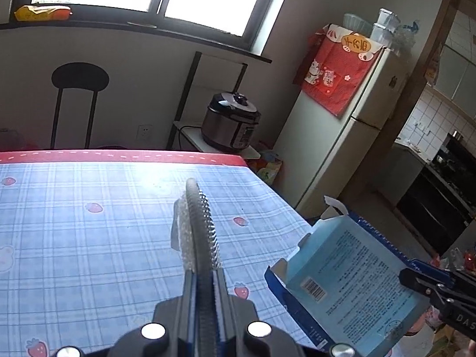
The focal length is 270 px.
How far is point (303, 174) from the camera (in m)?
1.775
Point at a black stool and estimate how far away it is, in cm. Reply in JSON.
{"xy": [71, 75], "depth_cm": 90.9}
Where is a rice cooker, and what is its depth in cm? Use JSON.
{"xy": [230, 123], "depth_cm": 129.6}
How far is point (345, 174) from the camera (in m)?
1.814
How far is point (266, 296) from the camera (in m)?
0.412
